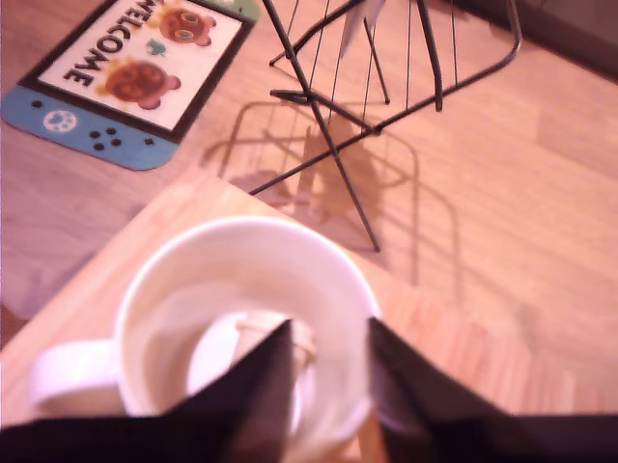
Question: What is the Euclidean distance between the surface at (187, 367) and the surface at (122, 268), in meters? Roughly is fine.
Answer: Just about 0.08 m.

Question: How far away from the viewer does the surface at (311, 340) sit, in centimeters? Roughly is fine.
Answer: It's roughly 17 cm from the lens.

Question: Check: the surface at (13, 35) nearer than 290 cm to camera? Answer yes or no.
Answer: Yes.

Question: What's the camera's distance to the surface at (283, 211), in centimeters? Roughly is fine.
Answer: The surface at (283, 211) sits about 113 cm away.

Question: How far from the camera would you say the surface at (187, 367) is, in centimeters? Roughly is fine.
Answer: Around 16 cm.

